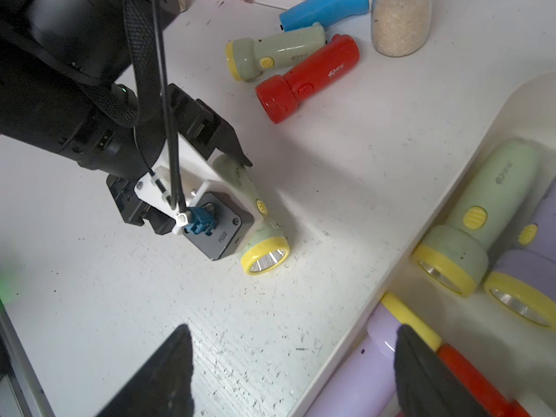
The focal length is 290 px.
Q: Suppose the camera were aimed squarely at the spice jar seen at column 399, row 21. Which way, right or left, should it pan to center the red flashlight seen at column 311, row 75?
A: left
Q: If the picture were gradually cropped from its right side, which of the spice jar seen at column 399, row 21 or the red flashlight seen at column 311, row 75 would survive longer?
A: the red flashlight
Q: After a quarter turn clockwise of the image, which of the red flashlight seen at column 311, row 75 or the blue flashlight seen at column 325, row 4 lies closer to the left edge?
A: the red flashlight
